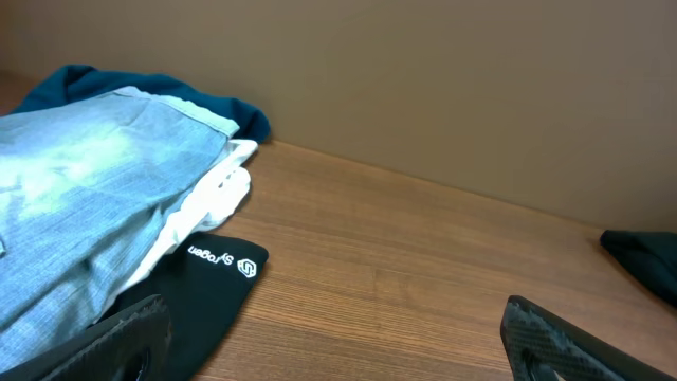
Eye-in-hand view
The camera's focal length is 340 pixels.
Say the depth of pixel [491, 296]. Depth: 404 mm.
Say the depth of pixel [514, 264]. Depth: 483 mm.
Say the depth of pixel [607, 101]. Depth: 558 mm.
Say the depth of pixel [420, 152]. Depth: 619 mm.
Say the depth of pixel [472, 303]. Depth: 385 mm.
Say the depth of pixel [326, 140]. Depth: 611 mm.
